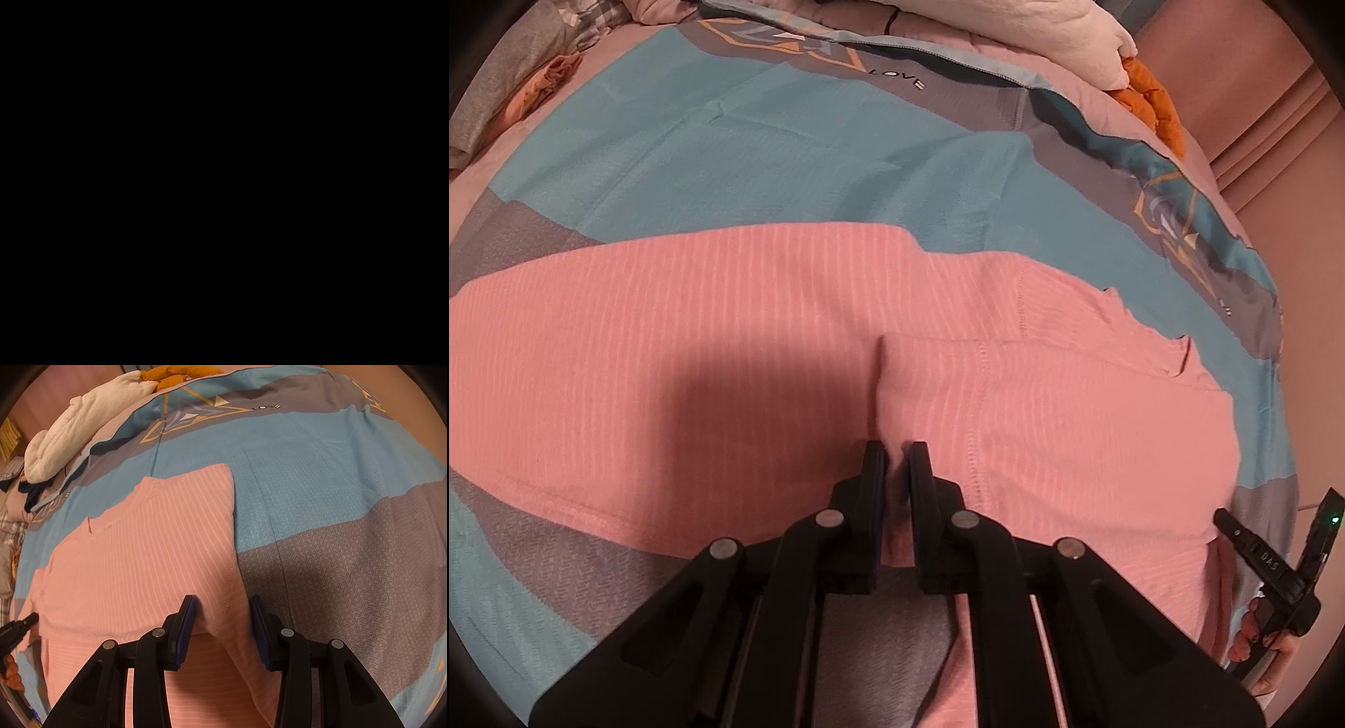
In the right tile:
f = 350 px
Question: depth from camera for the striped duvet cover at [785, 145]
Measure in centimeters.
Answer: 17.8

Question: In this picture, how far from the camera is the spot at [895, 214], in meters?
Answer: 0.171

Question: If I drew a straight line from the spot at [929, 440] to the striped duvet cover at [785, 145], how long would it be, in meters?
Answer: 0.194

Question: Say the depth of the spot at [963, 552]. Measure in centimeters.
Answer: 7.0

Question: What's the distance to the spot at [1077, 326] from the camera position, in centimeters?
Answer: 19.4

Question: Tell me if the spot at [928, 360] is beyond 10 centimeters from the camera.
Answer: yes

